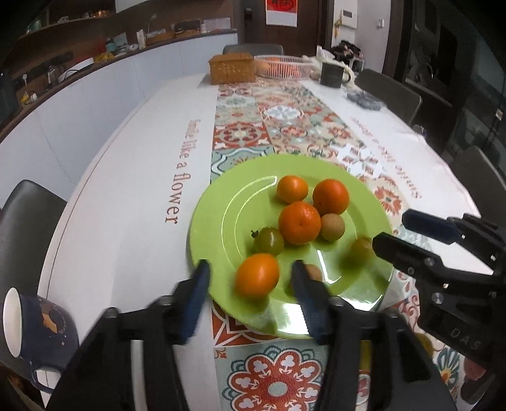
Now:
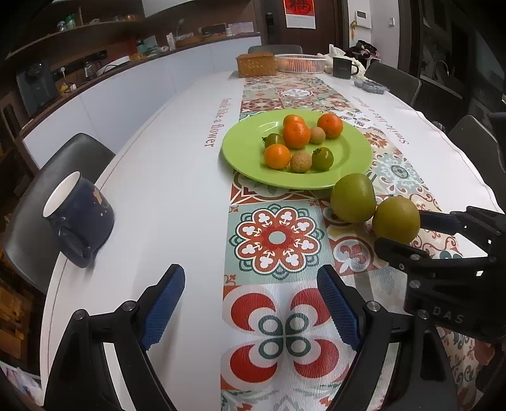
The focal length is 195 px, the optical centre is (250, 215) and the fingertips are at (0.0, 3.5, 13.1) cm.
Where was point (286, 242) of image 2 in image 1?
[288, 393]
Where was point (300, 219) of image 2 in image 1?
[304, 364]
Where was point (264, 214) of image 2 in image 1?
[261, 361]
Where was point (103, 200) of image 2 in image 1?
[58, 324]
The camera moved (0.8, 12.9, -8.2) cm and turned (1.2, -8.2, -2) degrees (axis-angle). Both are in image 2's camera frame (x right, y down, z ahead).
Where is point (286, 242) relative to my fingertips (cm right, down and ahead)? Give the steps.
Same point in image 1: (288, 393)
Lens distortion: too large to triangulate
Depth ≈ 18.3 cm
Right of the camera ≈ 3.4 cm
Down from the camera ≈ 2.7 cm
Offset = (right, down, depth) - fingertips = (3.4, 2.7, 18.3) - (0.0, 3.5, 13.1) = (3.4, -0.8, 5.2) cm
Between the fingers? no
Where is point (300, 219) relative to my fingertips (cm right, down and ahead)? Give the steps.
Same point in image 1: (304, 364)
Lens distortion: too large to triangulate
Depth ≈ 19.8 cm
Right of the camera = (x - centre x) · depth / focal length = (300 - 250) · 19.8 / 195 = 5.1 cm
Down from the camera = (y - centre y) · depth / focal length = (219 - 215) · 19.8 / 195 = 0.4 cm
Offset = (right, down, depth) - fingertips = (5.1, 0.4, 19.8) - (0.0, 3.5, 13.1) = (5.1, -3.1, 6.7) cm
Between the fingers? no
